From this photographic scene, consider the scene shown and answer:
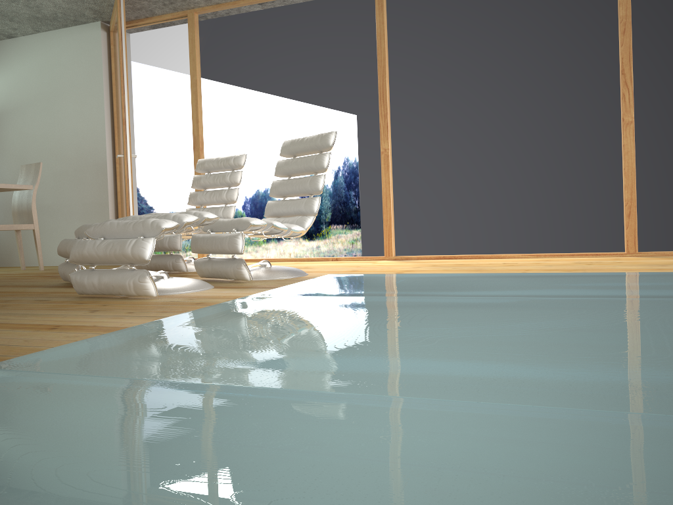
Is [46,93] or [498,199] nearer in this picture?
[498,199]

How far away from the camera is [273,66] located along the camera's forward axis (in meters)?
5.36

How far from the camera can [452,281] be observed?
3.15m

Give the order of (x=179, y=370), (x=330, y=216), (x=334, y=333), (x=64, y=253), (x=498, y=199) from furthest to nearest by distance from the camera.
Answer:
(x=330, y=216) > (x=498, y=199) > (x=64, y=253) > (x=334, y=333) > (x=179, y=370)

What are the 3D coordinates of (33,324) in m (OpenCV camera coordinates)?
(-1.14, 0.34, 2.19)

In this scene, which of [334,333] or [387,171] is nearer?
[334,333]

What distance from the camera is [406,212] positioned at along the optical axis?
16.3 feet

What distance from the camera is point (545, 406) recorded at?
3.36 ft

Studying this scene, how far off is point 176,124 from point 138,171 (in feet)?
8.62

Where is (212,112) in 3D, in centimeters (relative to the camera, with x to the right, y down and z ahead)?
(-119, -118, 559)

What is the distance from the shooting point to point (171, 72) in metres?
22.3

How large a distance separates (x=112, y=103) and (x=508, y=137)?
3.93m

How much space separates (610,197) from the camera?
14.5ft

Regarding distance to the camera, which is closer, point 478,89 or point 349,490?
point 349,490

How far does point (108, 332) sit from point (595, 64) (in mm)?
4031

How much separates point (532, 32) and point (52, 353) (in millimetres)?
4221

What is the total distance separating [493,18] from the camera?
15.3ft

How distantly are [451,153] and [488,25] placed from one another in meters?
1.05

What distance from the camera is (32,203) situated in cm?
540

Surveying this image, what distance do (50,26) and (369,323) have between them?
5.57 m

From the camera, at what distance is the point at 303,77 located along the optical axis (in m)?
5.26

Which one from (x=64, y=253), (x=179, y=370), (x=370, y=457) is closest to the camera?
(x=370, y=457)

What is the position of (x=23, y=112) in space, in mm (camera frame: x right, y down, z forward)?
(-3344, -1312, 6221)
